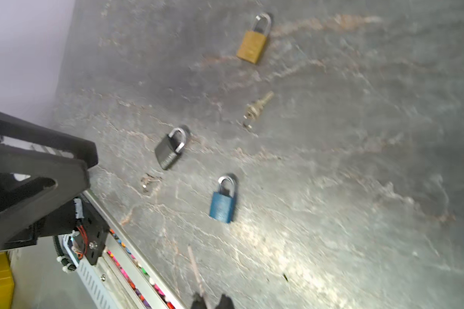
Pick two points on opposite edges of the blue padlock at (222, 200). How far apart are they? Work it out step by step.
Physical span ≈ 4.3 cm
Opposite edges: (219, 220), (228, 176)
Span in the image = √((228 - 219)² + (220 - 176)²) = 45 px
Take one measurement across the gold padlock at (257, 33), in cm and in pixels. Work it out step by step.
Physical span ≈ 4.6 cm
Opposite edges: (246, 60), (266, 13)
Span in the image = √((266 - 246)² + (60 - 13)²) = 51 px
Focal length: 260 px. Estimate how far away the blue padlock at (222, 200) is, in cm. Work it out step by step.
Distance = focal length × physical span / span in the image = 260 × 4.3 / 45 = 24.8 cm
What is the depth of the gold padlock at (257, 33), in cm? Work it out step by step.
Distance = focal length × physical span / span in the image = 260 × 4.6 / 51 = 23.5 cm
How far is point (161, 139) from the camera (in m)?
0.335
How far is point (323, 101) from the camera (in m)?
0.207
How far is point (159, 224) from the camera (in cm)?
32.5
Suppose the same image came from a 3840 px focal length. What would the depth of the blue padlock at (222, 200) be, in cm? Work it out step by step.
Distance = focal length × physical span / span in the image = 3840 × 4.3 / 45 = 366.9 cm
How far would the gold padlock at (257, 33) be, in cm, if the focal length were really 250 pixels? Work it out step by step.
Distance = focal length × physical span / span in the image = 250 × 4.6 / 51 = 22.5 cm
